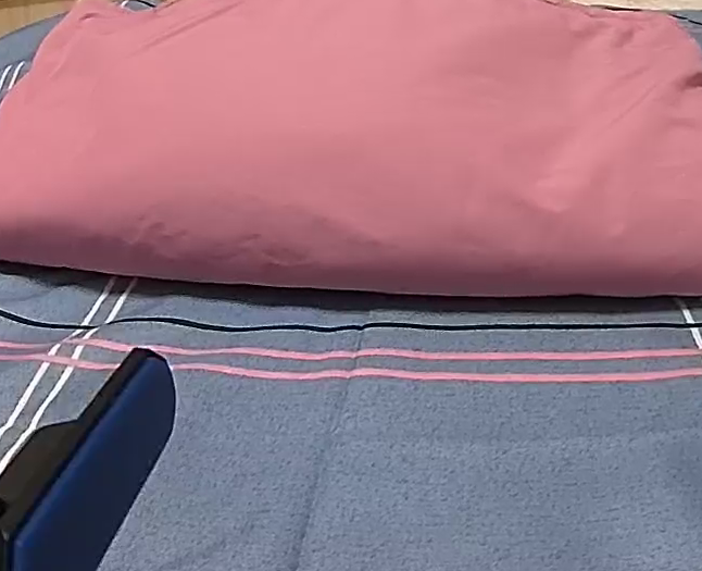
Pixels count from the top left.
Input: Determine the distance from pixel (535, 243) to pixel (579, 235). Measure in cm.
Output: about 2.2 centimetres
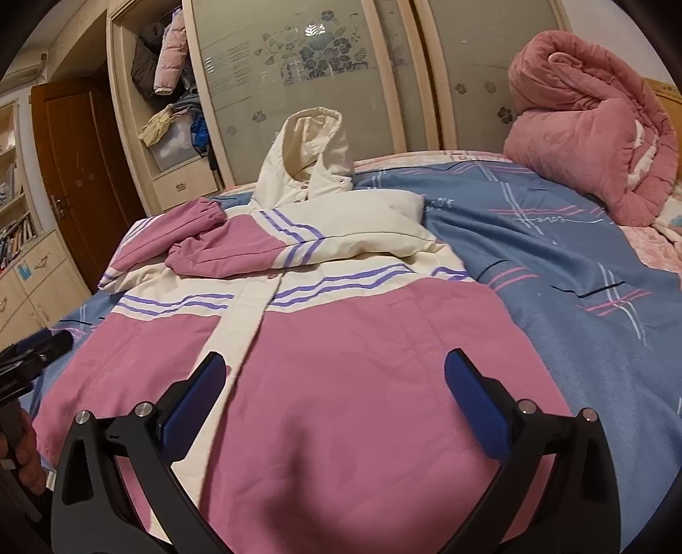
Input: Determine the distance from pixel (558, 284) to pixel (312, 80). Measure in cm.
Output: about 107.2 centimetres
